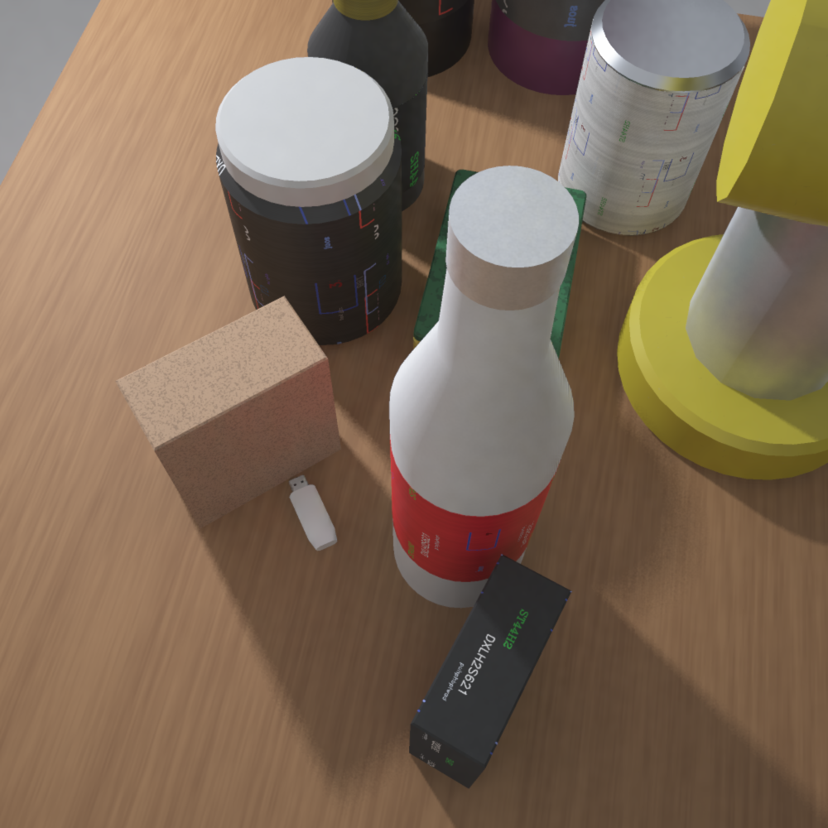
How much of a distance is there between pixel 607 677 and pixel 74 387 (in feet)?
0.96

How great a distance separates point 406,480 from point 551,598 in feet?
0.23

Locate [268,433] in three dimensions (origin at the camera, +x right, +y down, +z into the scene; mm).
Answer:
(-62, 8, 375)

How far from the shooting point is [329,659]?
0.38 metres

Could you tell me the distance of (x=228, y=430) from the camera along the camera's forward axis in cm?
35.4

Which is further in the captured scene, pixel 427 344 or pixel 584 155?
pixel 584 155

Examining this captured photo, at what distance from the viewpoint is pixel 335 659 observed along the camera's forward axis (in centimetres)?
38.4

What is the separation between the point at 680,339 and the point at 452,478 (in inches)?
7.72

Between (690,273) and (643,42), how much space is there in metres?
0.11

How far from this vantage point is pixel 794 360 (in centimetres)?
37.6

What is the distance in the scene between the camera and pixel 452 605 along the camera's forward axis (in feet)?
1.29

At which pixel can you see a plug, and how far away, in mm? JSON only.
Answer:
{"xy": [312, 513], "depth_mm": 407}

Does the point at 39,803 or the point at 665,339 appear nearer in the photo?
the point at 39,803

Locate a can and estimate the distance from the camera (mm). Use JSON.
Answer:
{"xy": [650, 108], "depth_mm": 408}

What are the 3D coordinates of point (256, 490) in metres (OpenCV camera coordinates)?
(-0.074, 0.036, 0.412)

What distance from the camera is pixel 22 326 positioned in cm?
46.1

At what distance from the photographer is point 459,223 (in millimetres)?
202

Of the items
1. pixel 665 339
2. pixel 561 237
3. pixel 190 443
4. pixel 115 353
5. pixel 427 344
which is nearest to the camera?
pixel 561 237

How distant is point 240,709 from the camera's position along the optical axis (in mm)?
374
